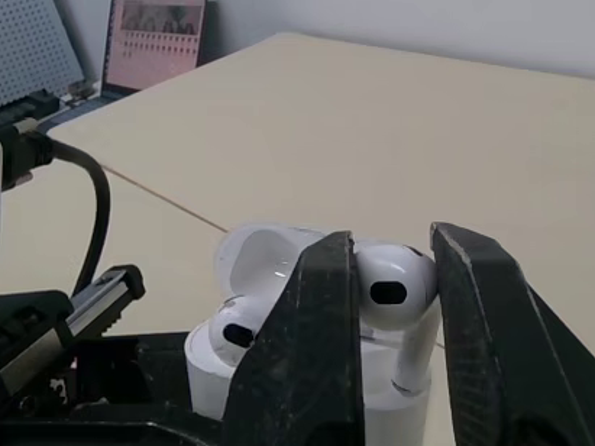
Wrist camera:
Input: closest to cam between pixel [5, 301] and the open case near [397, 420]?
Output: open case near [397, 420]
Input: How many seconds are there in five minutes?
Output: 300 seconds
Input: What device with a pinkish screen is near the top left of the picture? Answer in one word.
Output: Laptop
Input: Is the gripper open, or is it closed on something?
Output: The gripper is closed on a small object.
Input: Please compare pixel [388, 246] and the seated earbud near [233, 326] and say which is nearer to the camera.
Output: pixel [388, 246]
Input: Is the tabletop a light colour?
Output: Yes, the tabletop is a light beige.
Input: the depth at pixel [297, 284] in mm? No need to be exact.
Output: 78
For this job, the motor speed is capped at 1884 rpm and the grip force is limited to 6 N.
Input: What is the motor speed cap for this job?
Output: 1884 rpm
